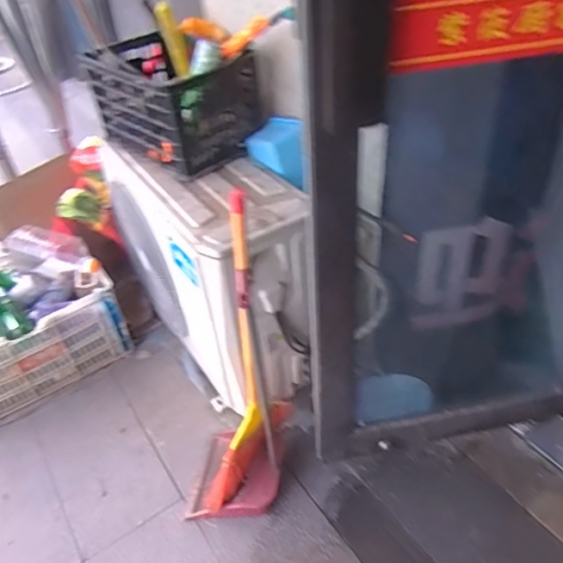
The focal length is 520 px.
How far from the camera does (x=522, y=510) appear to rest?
145.6cm

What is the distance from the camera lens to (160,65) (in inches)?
71.67

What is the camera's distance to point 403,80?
5.565 ft

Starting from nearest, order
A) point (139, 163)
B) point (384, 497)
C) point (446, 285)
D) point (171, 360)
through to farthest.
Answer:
point (446, 285), point (384, 497), point (139, 163), point (171, 360)

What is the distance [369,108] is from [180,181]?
0.79m

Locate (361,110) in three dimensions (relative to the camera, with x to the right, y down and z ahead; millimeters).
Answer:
(134, -285, 873)

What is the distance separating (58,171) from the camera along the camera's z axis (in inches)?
76.49

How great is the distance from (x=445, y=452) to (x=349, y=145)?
1.05m

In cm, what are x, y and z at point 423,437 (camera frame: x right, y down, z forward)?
(42.4, 46.7, 156.3)

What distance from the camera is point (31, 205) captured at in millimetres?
2060

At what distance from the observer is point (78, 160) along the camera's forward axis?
1.88 m

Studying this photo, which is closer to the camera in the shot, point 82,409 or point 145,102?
point 145,102

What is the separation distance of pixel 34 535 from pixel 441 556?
112.0cm

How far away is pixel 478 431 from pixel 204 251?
99.1 cm

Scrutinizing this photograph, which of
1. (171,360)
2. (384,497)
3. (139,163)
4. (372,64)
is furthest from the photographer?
(171,360)

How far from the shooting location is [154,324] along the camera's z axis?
207.8 centimetres

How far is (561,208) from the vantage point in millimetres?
1793

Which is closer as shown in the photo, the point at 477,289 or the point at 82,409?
the point at 477,289

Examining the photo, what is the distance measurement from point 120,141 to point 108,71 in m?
0.22

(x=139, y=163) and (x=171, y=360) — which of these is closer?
(x=139, y=163)

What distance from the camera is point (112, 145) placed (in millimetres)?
1761

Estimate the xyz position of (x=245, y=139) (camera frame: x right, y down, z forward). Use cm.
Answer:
(-11.1, -43.9, 162.0)

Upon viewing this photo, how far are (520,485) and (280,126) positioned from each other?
1.25 metres
